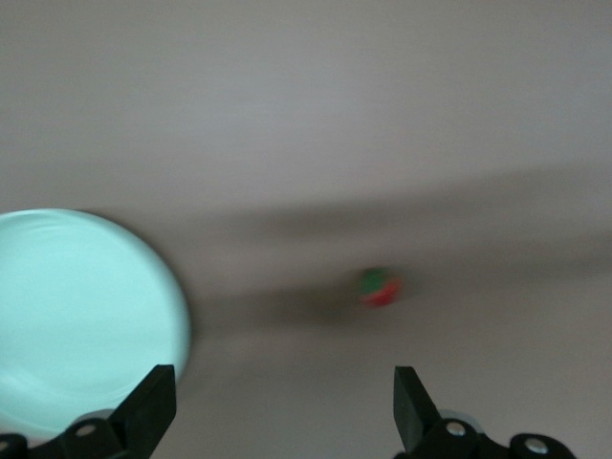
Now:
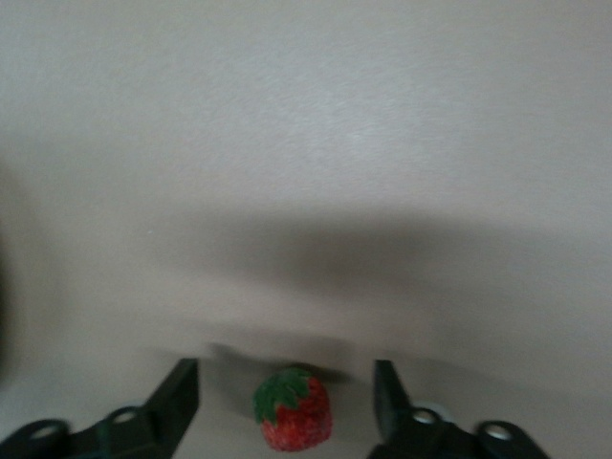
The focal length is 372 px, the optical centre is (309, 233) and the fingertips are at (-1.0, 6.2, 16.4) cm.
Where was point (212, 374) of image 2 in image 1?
[298, 299]
